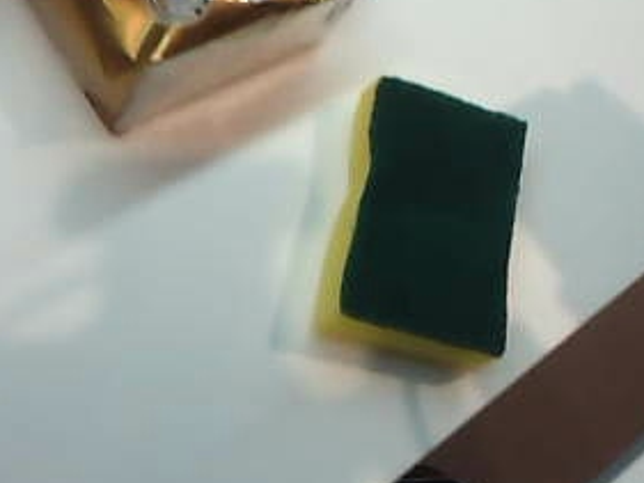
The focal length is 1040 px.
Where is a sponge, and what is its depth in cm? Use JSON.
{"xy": [422, 236], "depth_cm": 40.2}
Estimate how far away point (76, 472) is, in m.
0.344
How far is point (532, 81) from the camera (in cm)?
48.7
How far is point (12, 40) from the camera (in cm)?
38.8
